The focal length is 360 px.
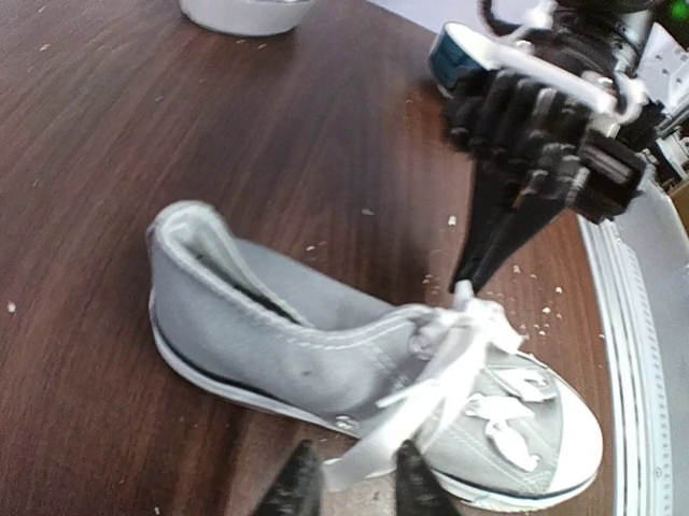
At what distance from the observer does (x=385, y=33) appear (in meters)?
0.375

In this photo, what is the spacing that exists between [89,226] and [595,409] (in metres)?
0.364

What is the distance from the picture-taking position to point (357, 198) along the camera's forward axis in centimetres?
22.7

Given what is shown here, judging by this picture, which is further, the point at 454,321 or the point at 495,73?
the point at 454,321

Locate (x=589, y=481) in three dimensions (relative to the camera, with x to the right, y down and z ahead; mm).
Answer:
(131, 118, 148)

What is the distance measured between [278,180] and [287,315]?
0.111 m

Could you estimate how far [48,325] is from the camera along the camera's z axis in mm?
123

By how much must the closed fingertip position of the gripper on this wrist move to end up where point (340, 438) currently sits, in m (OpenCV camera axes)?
(-0.007, 0.026, 0.063)

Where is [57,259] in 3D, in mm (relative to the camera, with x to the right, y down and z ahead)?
(-144, -4, 136)

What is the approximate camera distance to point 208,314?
103 mm

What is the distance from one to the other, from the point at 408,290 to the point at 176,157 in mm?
158

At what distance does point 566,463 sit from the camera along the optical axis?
0.469 ft

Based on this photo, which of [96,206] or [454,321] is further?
[96,206]

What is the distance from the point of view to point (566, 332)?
255 millimetres

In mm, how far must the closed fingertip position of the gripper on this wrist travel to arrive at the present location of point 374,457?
8

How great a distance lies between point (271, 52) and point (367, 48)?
0.116 metres

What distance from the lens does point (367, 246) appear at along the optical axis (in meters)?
0.213

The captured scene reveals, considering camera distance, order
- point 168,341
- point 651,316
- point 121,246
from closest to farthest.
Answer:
point 168,341
point 121,246
point 651,316

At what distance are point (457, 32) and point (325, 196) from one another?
24.3cm

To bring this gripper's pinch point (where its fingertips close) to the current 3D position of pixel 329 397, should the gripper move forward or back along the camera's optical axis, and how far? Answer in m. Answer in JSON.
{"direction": "forward", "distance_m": 0.019}

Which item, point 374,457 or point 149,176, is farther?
point 149,176

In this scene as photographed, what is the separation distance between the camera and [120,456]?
0.375ft

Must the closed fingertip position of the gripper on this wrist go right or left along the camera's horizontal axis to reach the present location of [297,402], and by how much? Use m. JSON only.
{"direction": "left", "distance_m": 0.020}

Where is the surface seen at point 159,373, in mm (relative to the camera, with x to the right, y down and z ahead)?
(-84, 45, 137)

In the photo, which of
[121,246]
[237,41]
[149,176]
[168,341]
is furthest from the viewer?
[237,41]

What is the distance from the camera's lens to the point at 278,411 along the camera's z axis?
5.35 inches

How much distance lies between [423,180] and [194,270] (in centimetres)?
20.4
